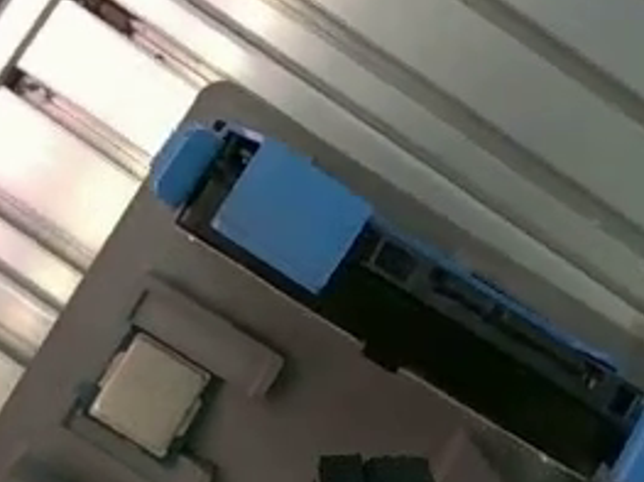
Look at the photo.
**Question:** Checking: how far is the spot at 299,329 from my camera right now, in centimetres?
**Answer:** Somewhere near 34.8 cm.

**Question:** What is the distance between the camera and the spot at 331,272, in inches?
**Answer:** I'd estimate 7.8 in.

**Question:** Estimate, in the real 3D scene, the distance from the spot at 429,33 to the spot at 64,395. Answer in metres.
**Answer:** My estimate is 0.184 m.

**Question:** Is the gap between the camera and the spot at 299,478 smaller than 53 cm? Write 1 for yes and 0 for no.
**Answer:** 1

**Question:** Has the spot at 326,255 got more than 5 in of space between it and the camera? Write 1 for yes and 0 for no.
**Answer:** 1

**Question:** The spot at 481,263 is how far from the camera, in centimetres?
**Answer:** 35.3 cm from the camera.

